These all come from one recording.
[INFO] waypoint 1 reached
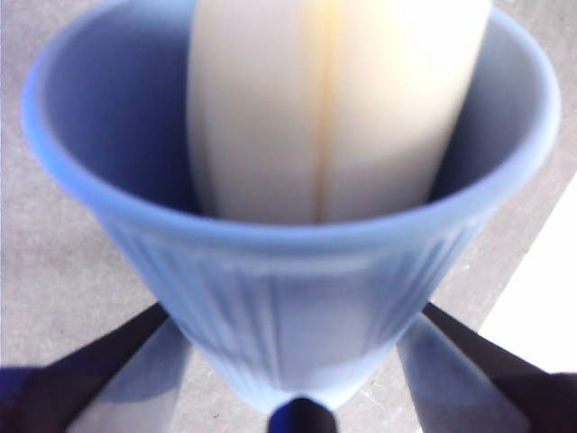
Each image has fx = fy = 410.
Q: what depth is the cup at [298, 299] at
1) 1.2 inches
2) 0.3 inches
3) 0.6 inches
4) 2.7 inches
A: 4
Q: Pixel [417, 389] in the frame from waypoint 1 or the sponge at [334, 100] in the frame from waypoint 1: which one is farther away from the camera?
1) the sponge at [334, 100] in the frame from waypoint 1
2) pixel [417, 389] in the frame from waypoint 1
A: 2
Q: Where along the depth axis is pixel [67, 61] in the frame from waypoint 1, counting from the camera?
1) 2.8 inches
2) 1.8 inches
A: 1
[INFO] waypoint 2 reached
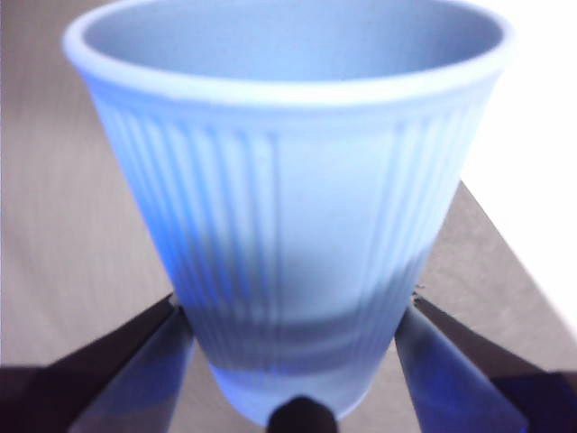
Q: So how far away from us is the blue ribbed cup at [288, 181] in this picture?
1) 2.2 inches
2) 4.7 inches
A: 1
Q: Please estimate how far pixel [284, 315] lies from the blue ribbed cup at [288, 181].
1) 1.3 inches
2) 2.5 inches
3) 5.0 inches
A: 1
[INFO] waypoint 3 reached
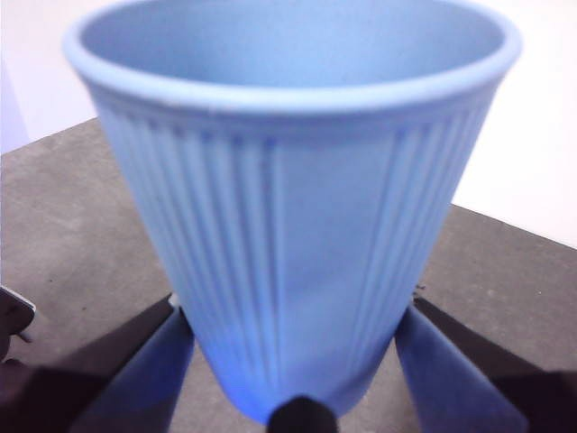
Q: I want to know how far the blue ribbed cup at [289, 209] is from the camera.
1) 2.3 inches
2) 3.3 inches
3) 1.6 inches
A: 1
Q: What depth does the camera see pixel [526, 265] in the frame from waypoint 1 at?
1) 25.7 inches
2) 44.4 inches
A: 1
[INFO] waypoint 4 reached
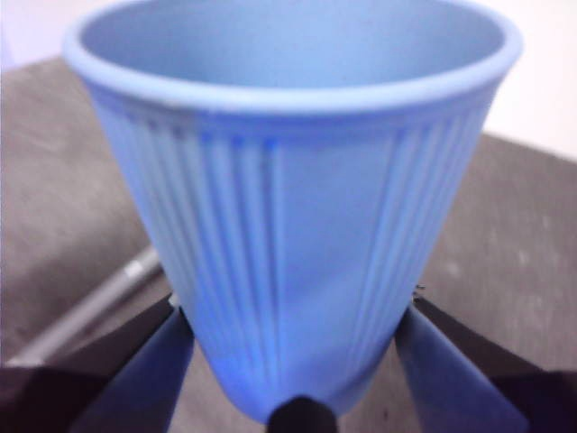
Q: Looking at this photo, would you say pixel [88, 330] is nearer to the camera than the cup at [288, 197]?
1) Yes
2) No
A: 2
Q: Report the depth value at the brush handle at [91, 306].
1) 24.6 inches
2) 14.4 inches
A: 2
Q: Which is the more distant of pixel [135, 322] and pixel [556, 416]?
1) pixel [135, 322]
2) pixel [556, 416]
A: 1
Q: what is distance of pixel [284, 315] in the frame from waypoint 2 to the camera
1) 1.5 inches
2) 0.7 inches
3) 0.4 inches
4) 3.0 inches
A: 4
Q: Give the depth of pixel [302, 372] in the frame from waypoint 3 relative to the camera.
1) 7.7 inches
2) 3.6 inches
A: 2
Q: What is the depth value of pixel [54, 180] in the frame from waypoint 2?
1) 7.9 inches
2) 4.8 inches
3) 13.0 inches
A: 3
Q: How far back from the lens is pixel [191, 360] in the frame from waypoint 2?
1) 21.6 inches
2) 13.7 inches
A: 2
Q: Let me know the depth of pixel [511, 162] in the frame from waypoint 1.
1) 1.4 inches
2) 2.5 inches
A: 2
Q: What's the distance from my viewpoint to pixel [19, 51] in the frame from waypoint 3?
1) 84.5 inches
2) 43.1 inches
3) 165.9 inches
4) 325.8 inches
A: 2
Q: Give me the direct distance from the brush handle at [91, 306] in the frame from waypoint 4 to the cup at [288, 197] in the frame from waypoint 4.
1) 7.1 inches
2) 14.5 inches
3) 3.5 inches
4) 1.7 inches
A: 2
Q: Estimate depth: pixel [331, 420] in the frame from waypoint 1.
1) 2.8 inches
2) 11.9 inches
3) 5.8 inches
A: 1
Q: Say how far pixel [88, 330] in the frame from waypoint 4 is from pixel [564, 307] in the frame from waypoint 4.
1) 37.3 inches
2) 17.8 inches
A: 2
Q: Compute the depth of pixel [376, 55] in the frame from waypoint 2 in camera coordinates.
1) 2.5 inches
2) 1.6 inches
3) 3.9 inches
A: 3
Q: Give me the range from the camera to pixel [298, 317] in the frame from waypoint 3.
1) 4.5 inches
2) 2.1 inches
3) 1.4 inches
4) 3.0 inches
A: 4
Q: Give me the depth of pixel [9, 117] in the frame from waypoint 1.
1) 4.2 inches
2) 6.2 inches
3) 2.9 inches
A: 2
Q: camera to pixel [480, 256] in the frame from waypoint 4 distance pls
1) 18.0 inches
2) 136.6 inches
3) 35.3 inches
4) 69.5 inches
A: 1
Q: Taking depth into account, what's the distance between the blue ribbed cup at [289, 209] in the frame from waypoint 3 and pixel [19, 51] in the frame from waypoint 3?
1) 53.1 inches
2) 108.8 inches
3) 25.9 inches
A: 1
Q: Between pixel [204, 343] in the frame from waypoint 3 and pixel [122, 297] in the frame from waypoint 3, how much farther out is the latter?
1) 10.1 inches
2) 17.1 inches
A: 2
